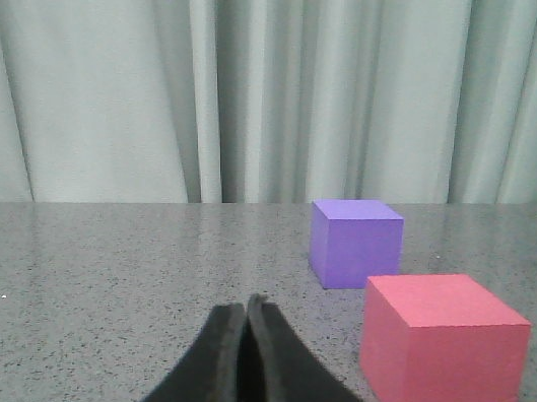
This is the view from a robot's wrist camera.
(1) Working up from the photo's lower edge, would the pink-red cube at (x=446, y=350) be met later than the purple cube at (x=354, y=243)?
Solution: No.
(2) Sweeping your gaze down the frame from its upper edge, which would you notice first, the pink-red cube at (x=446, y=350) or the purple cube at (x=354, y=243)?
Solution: The purple cube.
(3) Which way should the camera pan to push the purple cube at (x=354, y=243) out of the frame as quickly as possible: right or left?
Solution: Left.
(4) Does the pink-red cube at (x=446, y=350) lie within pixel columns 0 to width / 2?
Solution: No.
